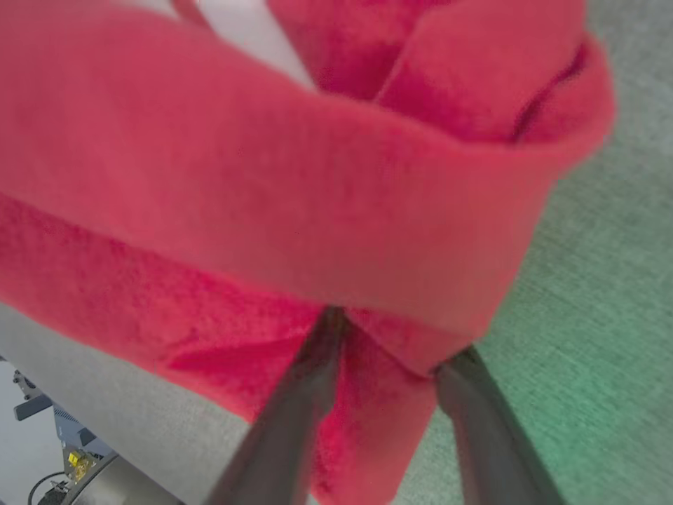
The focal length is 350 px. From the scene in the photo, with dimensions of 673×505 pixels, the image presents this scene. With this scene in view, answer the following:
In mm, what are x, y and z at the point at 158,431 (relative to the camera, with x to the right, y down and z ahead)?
(-78, 80, 163)

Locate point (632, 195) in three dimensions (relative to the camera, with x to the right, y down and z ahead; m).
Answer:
(0.066, -0.013, 0.070)

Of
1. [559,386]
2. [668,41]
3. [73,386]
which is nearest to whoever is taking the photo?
[668,41]

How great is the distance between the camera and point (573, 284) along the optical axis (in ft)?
0.256

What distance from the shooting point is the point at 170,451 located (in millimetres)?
165

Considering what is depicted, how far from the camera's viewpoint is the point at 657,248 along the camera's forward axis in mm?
70

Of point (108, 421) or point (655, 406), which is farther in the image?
point (108, 421)

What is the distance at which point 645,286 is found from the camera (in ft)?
0.239

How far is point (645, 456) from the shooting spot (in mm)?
81

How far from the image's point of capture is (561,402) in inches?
3.39

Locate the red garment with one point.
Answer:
[280,176]

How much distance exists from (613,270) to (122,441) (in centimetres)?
21.8

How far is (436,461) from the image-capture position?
0.348ft

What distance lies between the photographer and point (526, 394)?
89 mm

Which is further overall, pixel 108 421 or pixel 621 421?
pixel 108 421

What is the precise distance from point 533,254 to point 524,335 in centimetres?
2.2

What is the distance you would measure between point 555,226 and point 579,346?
3.2cm

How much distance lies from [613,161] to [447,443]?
0.295 feet
